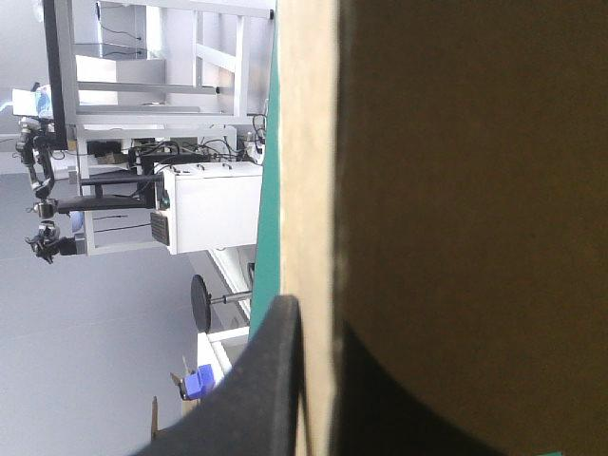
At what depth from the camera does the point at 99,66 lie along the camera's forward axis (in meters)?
3.435

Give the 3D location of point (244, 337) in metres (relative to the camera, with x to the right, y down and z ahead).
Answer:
(-0.296, 0.702, 2.466)

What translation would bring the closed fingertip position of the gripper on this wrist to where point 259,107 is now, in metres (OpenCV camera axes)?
(-0.265, -0.647, 2.880)

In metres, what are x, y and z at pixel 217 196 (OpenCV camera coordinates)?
(-0.518, -0.049, 2.892)

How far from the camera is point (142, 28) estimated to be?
12.479 feet

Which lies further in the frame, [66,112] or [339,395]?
[66,112]

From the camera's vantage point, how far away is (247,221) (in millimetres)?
3006

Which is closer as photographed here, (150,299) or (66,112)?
(66,112)

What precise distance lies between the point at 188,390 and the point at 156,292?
1981mm

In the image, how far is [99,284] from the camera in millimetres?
3966

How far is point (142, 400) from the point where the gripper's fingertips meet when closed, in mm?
3495

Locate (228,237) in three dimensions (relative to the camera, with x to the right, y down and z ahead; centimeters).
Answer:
(-46.6, 21.8, 300.7)

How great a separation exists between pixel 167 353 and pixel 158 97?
74.61 inches

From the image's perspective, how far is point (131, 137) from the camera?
2.945 metres

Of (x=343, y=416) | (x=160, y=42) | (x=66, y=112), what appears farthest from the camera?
(x=160, y=42)

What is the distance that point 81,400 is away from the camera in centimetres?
311.4

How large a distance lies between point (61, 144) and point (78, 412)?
171.0 cm

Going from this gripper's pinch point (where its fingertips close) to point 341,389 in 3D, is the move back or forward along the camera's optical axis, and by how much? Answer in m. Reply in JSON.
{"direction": "back", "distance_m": 0.045}

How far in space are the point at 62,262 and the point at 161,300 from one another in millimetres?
945

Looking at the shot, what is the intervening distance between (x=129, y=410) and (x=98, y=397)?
23.8 centimetres

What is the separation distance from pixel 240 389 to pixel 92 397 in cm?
359.1

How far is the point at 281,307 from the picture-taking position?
0.107 m

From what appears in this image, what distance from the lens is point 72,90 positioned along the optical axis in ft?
9.230

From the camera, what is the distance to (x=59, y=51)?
2730 mm

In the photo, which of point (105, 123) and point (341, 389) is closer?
point (341, 389)

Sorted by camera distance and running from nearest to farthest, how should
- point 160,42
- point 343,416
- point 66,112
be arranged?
point 343,416, point 66,112, point 160,42

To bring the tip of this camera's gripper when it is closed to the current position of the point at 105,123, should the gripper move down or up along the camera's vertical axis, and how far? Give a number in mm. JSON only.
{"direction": "up", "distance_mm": 533}
